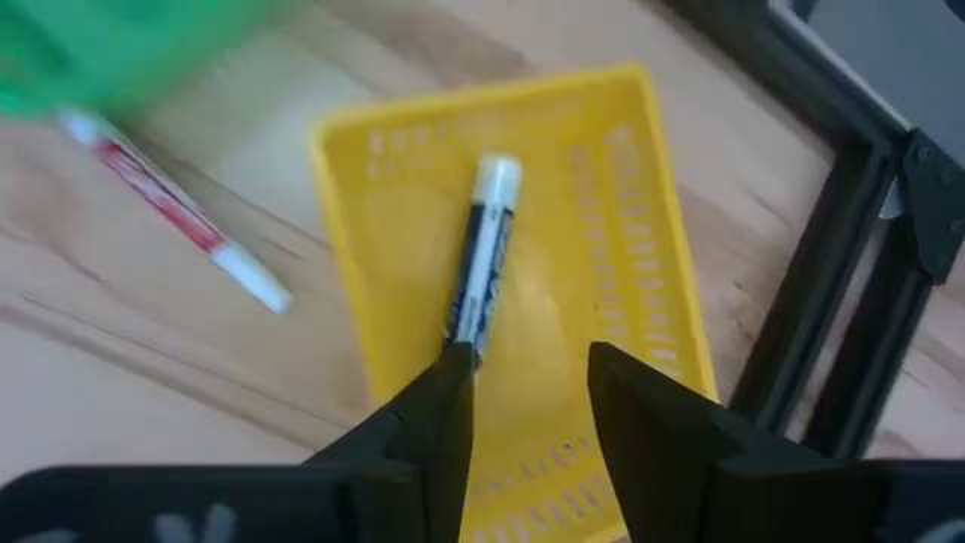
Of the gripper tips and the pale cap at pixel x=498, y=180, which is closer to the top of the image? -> the pale cap at pixel x=498, y=180
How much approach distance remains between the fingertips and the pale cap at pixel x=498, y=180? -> 9.1 centimeters
